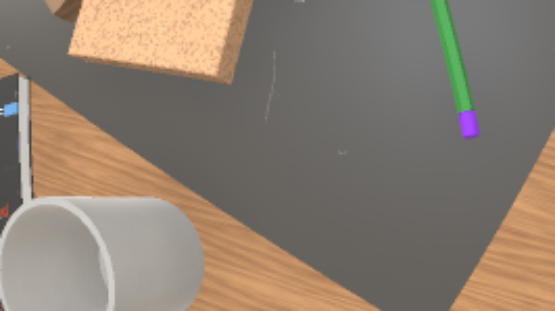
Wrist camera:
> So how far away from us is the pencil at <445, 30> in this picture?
~22.7cm
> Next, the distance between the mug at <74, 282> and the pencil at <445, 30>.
~22.1cm
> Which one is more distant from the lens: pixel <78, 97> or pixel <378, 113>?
pixel <78, 97>
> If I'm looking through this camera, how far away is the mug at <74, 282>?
~25.0cm
